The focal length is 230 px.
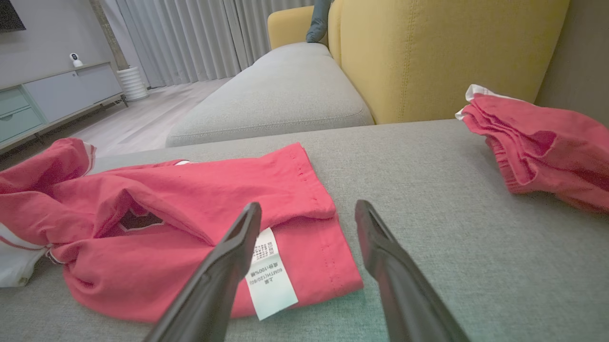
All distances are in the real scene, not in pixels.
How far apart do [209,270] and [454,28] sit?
533 millimetres

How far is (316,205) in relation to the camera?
0.599 feet

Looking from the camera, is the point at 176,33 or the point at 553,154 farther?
the point at 176,33

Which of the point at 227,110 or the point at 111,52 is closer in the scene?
the point at 227,110

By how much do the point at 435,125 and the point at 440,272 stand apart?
0.27 meters

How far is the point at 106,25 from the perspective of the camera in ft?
8.53

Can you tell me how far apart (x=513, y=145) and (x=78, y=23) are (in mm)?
3748

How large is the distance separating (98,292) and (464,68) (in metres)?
0.59

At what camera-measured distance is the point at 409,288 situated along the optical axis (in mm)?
66

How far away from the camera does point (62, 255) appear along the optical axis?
0.17 metres

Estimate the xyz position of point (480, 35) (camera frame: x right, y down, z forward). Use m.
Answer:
(0.310, -0.272, 0.398)

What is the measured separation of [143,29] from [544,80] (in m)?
4.36

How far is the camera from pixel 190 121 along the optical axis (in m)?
0.62

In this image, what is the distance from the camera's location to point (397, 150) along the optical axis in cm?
28.6

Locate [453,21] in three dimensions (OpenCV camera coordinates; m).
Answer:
(0.255, -0.291, 0.391)

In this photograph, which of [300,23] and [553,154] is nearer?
[553,154]

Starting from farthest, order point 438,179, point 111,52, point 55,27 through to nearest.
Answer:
point 111,52 → point 55,27 → point 438,179

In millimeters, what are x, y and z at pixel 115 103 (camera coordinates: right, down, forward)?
(-2379, -1088, 2869)

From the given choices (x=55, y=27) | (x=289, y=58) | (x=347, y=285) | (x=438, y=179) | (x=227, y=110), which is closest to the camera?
(x=347, y=285)

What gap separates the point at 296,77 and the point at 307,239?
0.77 m

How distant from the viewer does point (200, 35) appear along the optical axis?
3233 millimetres

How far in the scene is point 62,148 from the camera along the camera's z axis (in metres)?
0.24

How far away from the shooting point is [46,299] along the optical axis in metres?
0.17
